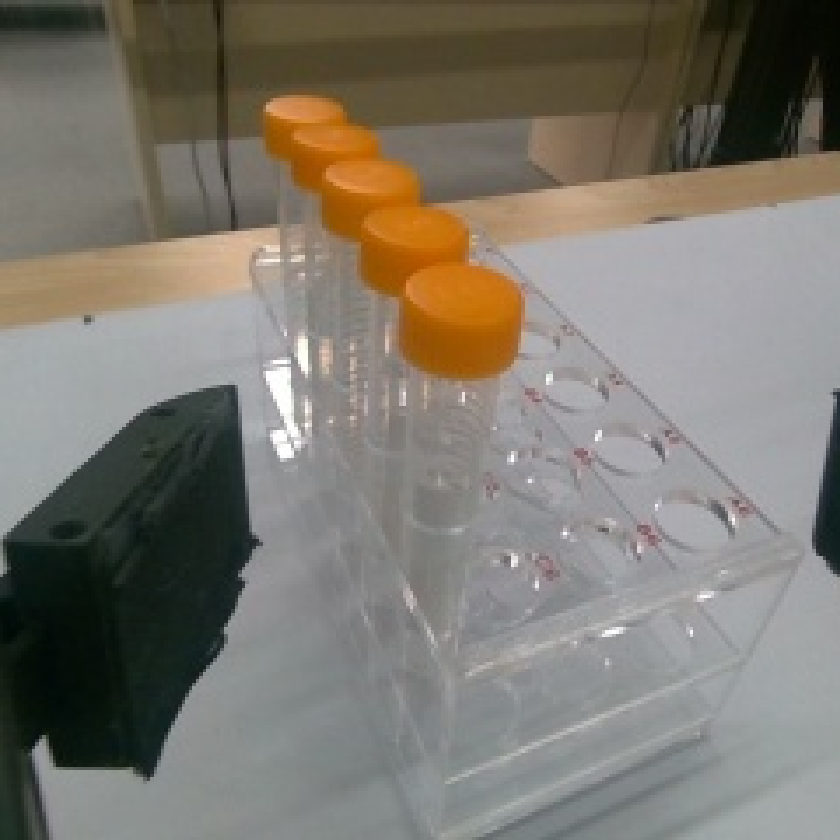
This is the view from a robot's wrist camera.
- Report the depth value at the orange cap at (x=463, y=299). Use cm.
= 12.6
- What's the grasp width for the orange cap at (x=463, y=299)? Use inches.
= 0.8
